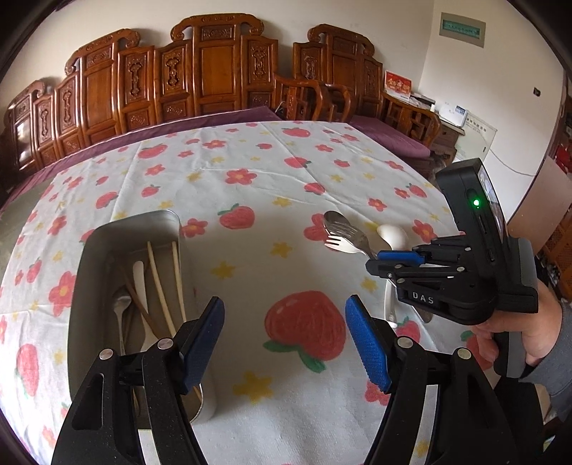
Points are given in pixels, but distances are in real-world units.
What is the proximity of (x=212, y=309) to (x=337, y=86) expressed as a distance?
95.5cm

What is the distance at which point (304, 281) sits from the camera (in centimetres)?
23.6

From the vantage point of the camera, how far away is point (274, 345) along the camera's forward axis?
18.5 centimetres

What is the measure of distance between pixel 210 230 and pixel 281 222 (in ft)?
0.312

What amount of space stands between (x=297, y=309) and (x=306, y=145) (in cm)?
41.1

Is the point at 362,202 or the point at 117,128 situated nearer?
the point at 362,202

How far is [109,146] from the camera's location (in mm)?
727

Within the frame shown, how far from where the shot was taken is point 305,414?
143mm

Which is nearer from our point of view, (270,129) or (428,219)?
(428,219)

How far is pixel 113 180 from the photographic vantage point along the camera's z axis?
13.48 inches

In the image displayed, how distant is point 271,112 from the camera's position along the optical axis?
1018 millimetres

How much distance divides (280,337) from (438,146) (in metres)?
1.680

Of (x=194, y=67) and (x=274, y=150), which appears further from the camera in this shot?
(x=194, y=67)

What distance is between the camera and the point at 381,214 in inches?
13.17

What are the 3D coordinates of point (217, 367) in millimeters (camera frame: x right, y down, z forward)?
(-60, 108, 165)

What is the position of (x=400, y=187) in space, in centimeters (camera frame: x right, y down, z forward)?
(24.3, -11.8, 40.9)

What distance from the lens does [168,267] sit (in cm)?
22.5

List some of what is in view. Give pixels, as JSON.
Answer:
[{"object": "metal tray", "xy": [86, 286]}]
